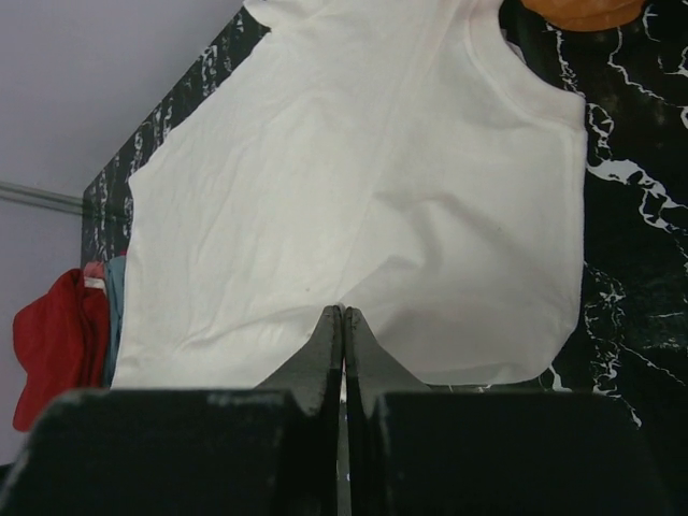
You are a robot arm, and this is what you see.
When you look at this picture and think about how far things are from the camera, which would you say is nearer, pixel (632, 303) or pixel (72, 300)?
Pixel (632, 303).
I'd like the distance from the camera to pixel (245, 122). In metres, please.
0.552 meters.
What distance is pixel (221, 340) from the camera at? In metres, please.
0.512 meters.
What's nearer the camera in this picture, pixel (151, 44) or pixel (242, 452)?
Pixel (242, 452).
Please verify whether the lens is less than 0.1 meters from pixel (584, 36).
No.
